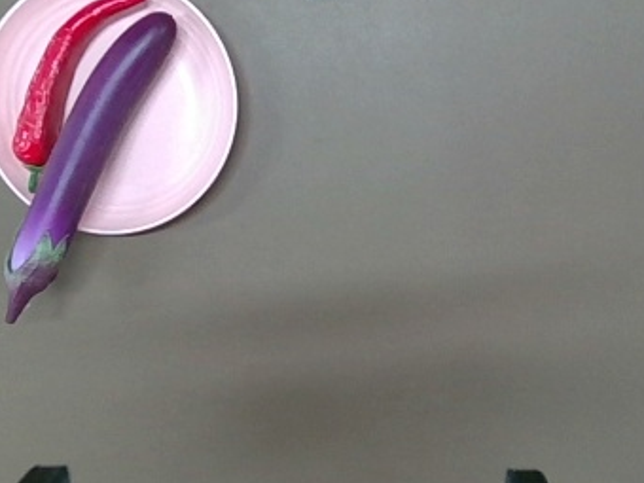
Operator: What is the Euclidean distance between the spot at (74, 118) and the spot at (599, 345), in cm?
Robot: Approx. 44.2 cm.
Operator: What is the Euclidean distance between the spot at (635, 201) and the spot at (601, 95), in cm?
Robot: Approx. 8.8 cm.
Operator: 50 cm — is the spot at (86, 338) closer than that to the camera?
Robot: Nope.
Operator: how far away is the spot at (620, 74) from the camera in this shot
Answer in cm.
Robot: Approx. 55.1 cm.
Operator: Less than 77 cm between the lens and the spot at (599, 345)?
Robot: Yep.
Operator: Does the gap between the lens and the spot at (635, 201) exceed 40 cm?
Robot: Yep.
